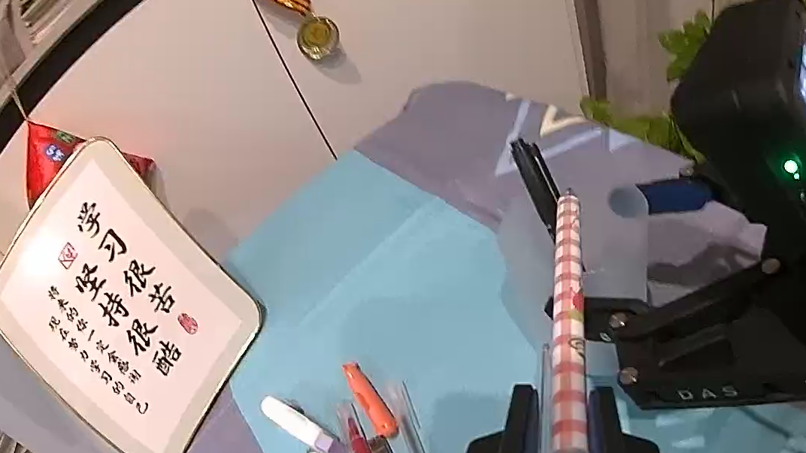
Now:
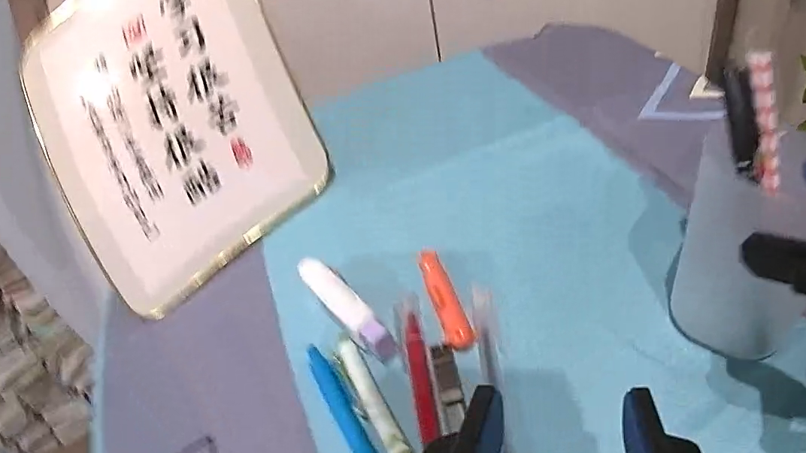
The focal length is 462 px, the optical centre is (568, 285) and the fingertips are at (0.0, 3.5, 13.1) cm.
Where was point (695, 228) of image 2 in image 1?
[537, 283]
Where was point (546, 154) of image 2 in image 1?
[425, 240]
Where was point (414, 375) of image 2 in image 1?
out of view
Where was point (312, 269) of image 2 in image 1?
[270, 404]
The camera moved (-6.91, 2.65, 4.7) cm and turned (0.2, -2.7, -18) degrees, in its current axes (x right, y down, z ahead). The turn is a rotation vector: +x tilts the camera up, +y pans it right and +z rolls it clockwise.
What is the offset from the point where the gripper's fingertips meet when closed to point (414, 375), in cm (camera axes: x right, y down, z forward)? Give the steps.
Match in image 1: out of view, so can't triangulate
Depth ≈ 20.5 cm
Right of the camera ≈ -7.2 cm
Down from the camera ≈ 4.2 cm
Offset = (right, down, depth) - fingertips = (-7.2, 4.2, 20.5) - (0.0, 3.5, 13.1) = (-7.2, 0.7, 7.4) cm
Would the fingertips close on that exact spot? no
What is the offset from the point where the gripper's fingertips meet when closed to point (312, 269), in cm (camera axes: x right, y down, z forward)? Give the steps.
Match in image 1: (270, 404)
Lens distortion: too large to triangulate
Depth ≈ 22.4 cm
Right of the camera ≈ -14.0 cm
Down from the camera ≈ -0.9 cm
Offset = (right, down, depth) - fingertips = (-14.0, -0.9, 22.4) - (0.0, 3.5, 13.1) = (-14.0, -4.4, 9.3) cm
Would the fingertips close on that exact spot? no
